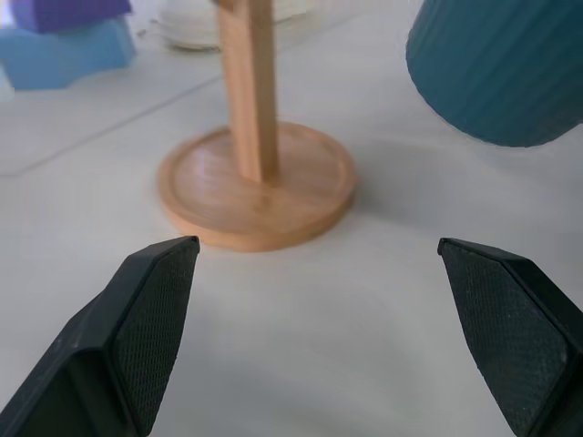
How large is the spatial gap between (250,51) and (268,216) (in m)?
0.086

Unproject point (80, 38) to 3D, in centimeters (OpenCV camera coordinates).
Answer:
(-20.2, -17.5, 34.0)

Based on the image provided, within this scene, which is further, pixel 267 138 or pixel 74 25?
pixel 74 25

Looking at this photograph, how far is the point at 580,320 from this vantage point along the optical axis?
0.061m

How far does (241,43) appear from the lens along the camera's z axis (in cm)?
17.1

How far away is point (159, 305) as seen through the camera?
74 millimetres

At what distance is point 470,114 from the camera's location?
125 mm

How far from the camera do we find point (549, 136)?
0.401ft

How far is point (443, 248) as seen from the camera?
0.334 feet

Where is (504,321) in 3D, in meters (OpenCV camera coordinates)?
(0.043, 0.021, 0.073)

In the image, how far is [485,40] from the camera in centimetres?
10.5

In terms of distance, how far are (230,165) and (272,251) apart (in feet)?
0.244

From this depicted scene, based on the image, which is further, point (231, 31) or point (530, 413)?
point (231, 31)

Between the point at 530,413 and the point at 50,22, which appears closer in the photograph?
the point at 530,413

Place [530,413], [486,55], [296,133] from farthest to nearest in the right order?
1. [296,133]
2. [486,55]
3. [530,413]

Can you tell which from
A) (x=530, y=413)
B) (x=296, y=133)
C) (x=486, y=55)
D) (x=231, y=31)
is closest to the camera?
(x=530, y=413)

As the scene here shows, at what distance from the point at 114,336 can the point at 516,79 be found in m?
0.124

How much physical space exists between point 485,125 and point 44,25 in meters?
0.373

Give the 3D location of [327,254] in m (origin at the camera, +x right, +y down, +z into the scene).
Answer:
(0.020, 0.019, 0.196)

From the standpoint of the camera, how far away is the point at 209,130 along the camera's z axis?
11.55 inches

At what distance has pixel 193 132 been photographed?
0.956 ft

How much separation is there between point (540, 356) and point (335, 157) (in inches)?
7.63

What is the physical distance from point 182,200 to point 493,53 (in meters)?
0.171
